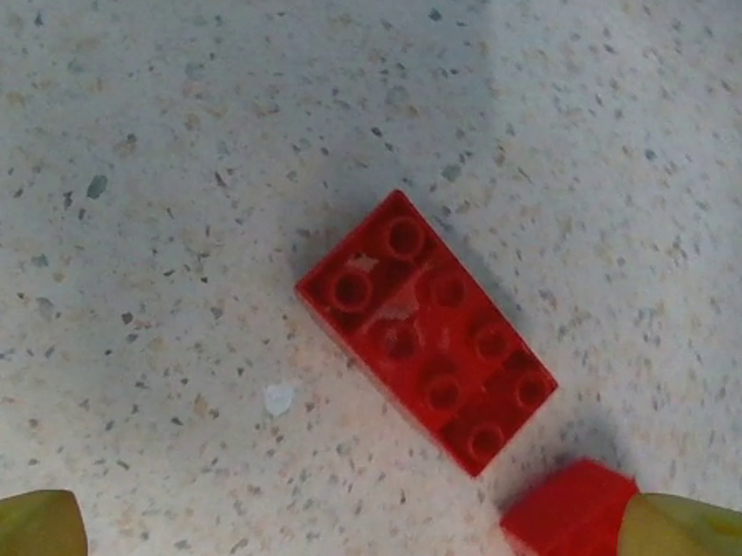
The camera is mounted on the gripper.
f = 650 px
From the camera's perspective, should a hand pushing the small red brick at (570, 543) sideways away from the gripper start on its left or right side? left
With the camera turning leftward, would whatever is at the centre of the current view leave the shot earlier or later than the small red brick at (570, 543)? later
